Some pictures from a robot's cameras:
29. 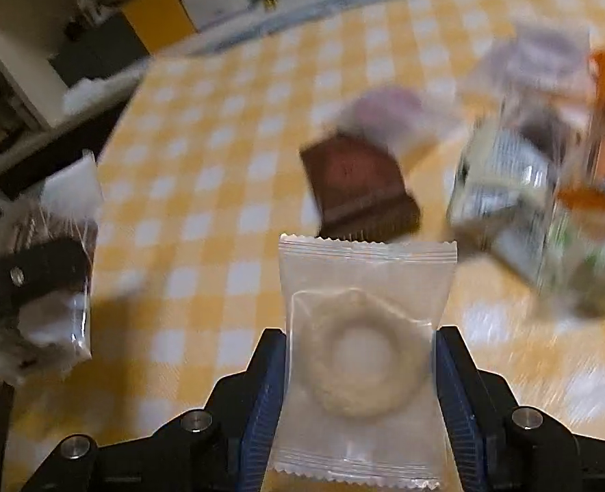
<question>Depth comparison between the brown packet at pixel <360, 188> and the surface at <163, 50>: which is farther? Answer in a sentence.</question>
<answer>Looking at the brown packet at pixel <360, 188> and the surface at <163, 50>, the one further back is the surface at <163, 50>.</answer>
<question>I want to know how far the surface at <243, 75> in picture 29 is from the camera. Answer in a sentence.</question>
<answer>The surface at <243, 75> in picture 29 has a depth from the camera of 13.2 inches.</answer>
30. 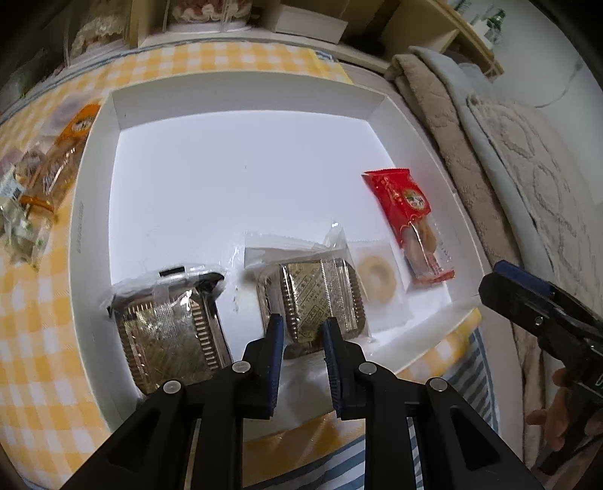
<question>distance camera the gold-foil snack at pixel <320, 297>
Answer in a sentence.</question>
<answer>In camera coordinates, the gold-foil snack at pixel <320, 297> has a depth of 5.2 inches.</answer>
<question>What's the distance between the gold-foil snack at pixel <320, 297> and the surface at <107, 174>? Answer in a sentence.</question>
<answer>A string stretched from the gold-foil snack at pixel <320, 297> to the surface at <107, 174> would measure 7.5 inches.</answer>
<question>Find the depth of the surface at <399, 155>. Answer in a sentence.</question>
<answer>In this image, the depth of the surface at <399, 155> is roughly 9.5 inches.</answer>
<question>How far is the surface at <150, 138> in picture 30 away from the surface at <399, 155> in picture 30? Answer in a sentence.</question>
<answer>The segment joining the surface at <150, 138> in picture 30 and the surface at <399, 155> in picture 30 has a length of 10.4 inches.</answer>
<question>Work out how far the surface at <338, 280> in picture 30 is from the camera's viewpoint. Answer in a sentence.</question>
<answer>In camera coordinates, the surface at <338, 280> in picture 30 has a depth of 5.5 inches.</answer>
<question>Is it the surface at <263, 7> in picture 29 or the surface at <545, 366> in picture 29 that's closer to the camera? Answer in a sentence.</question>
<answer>Weighing the surface at <263, 7> in picture 29 against the surface at <545, 366> in picture 29 for camera distance, the nearer is the surface at <545, 366> in picture 29.</answer>
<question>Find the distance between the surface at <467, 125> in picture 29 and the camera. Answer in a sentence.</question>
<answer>The camera is separated from the surface at <467, 125> in picture 29 by 8.5 inches.</answer>
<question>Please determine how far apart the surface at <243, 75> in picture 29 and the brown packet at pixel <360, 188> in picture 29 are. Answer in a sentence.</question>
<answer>The surface at <243, 75> in picture 29 and the brown packet at pixel <360, 188> in picture 29 are 7.5 inches apart.</answer>
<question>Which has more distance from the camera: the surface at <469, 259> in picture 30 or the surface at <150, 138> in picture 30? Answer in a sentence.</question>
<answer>Of the surface at <150, 138> in picture 30 and the surface at <469, 259> in picture 30, the more distant from the viewpoint is the surface at <469, 259> in picture 30.</answer>
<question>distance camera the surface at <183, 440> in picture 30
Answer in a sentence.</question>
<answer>The range from the camera to the surface at <183, 440> in picture 30 is 2.0 inches.</answer>
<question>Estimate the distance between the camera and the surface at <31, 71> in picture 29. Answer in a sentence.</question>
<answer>Relative to the camera, the surface at <31, 71> in picture 29 sits at a depth of 20.2 inches.</answer>
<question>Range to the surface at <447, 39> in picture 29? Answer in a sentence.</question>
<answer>The z-distance from the camera to the surface at <447, 39> in picture 29 is 10.4 inches.</answer>
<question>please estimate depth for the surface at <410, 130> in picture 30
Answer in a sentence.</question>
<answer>The surface at <410, 130> in picture 30 is at a depth of 8.6 inches.</answer>
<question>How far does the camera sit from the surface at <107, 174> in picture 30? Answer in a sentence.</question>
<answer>The surface at <107, 174> in picture 30 appears at a camera distance of 5.3 inches.</answer>
